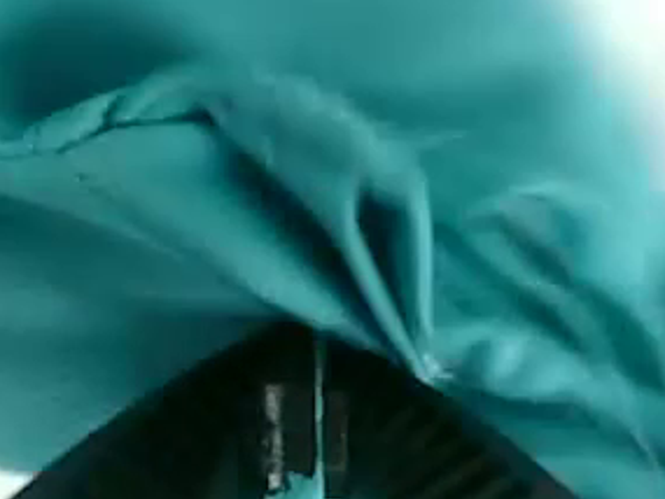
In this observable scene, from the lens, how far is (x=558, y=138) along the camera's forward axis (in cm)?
12.9

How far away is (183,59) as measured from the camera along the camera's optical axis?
126 mm

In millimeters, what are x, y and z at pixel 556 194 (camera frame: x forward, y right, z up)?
(130, 27, 7)

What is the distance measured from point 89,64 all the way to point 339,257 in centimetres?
3.9

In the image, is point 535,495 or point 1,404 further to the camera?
point 1,404

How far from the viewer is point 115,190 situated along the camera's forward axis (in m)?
0.127

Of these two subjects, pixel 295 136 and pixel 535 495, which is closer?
pixel 535 495

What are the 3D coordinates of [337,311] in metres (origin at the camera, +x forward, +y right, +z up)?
(0.134, 0.001, -0.008)

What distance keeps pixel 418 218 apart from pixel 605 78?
0.107 feet

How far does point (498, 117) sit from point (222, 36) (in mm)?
35

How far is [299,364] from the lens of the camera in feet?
0.415

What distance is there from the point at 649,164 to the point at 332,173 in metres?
0.045

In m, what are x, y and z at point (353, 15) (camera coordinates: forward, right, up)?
(0.124, 0.002, 0.028)

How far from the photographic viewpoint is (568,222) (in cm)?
13.1

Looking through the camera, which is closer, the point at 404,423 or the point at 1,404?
the point at 404,423

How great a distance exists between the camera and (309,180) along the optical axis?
0.128 metres

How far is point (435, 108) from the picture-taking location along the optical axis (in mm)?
128

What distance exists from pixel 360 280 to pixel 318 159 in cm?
1.6

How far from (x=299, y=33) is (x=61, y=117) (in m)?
0.030

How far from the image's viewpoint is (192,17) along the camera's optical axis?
0.409ft

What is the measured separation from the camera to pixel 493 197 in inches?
5.12
